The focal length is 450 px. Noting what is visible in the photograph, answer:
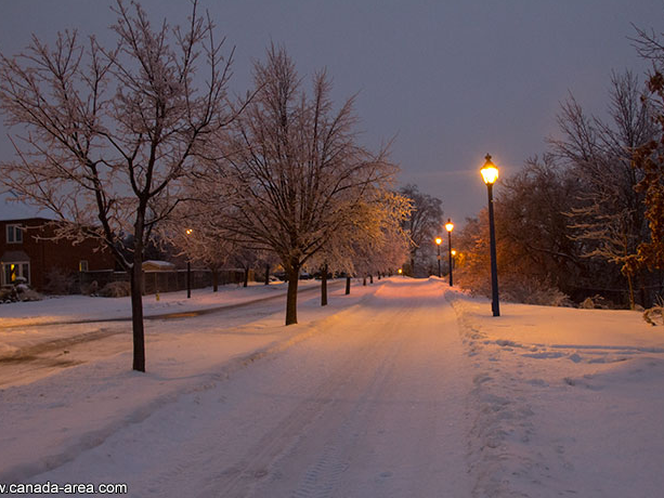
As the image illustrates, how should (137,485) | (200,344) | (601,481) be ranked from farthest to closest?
(200,344)
(137,485)
(601,481)

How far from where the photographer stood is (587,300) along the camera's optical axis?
58.1 ft

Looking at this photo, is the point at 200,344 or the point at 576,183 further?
the point at 576,183

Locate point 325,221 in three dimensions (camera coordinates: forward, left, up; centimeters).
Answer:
(1333, 19, 82)

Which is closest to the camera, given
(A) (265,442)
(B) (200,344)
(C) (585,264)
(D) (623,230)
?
(A) (265,442)

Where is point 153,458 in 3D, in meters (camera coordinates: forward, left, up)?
(4.79, 1.89, -2.22)

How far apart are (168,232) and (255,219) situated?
4.93 m

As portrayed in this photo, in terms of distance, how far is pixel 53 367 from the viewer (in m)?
9.61

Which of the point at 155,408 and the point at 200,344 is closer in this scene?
the point at 155,408

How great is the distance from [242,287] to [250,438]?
46.3 m

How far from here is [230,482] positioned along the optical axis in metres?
4.21

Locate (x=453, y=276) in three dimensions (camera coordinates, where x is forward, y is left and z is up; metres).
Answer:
(38.09, -10.36, -2.35)

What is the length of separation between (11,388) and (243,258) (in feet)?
122

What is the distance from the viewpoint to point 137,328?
8031 mm

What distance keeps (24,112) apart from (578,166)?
1936cm

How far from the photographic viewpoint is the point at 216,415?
6.17 meters

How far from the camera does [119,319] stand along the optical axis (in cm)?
2073

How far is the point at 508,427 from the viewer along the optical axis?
4.83 m

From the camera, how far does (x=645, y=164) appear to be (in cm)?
850

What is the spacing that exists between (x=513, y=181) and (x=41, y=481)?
2491 centimetres

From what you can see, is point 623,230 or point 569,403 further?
point 623,230

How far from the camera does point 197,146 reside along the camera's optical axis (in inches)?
319

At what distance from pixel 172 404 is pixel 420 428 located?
134 inches
